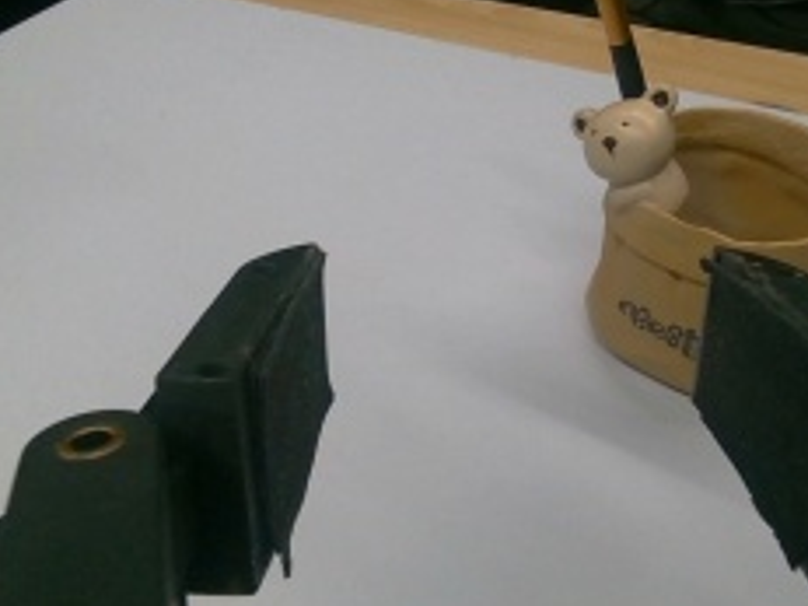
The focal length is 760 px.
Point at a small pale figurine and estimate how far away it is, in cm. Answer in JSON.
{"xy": [627, 131], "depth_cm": 22.3}
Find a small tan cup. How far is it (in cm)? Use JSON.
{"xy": [778, 176], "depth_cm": 26.6}
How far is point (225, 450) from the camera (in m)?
0.07
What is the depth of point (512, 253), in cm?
34.1
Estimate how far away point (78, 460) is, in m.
0.07
